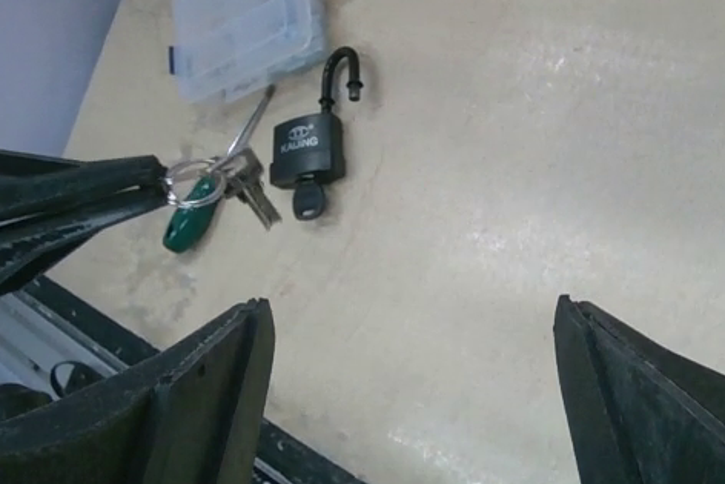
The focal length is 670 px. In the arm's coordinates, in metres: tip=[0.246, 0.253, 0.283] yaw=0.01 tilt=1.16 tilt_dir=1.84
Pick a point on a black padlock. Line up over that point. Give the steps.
Black padlock: pixel (309, 135)
Where the gripper would land: (666, 345)
Gap right in the image ≈ -0.234 m
Gap up in the image ≈ 0.157 m
Image right, in the arm's axes = (cos(yaw), sin(yaw)) = (cos(0.01), sin(0.01)) = (1.000, 0.010)
Image up, in the arm's axes = (-sin(yaw), cos(yaw)) = (-0.010, 1.000)
Move = gap right × image right + gap up × image up = -0.234 × (1.000, 0.010) + 0.157 × (-0.010, 1.000) = (-0.236, 0.155) m
Goal = tip + move = (0.246, 0.253) + (-0.236, 0.155) = (0.010, 0.408) m
Length of the move = √((-0.236)² + 0.155²) = 0.282 m
Lined up already (within 0.02 m)? 0.282 ≥ 0.02, so no
